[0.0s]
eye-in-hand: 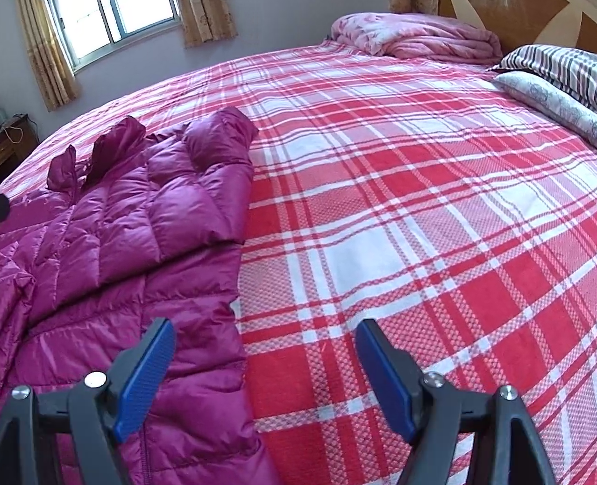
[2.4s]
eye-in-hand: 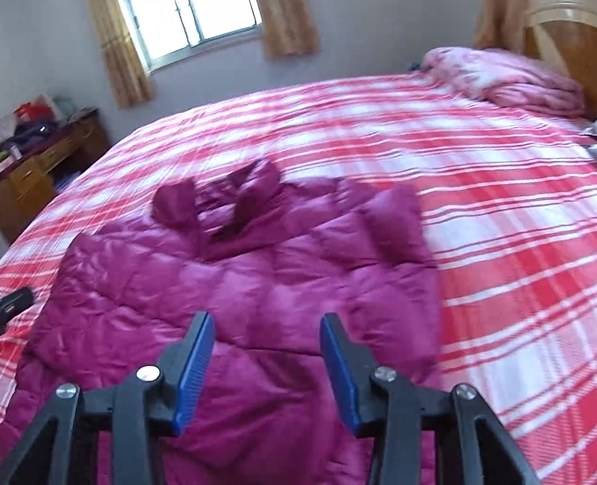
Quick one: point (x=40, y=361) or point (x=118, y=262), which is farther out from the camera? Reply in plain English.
That's point (x=118, y=262).
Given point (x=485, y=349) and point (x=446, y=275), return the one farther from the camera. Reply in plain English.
Looks like point (x=446, y=275).
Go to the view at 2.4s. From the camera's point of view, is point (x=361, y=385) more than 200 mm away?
No.
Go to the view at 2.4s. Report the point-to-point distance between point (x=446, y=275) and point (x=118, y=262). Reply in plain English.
roughly 338 mm
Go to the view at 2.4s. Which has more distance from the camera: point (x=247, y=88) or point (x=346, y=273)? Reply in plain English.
It's point (x=247, y=88).
